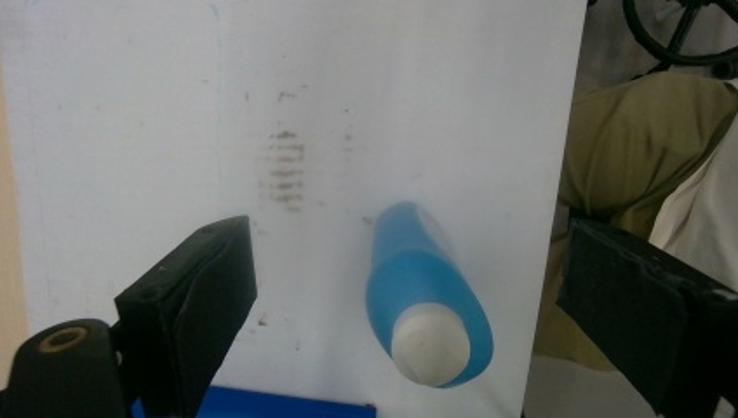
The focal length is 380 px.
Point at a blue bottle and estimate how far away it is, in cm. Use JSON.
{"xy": [432, 328], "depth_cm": 15.1}
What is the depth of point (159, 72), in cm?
33.1
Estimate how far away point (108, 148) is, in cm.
34.6
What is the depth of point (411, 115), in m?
0.323
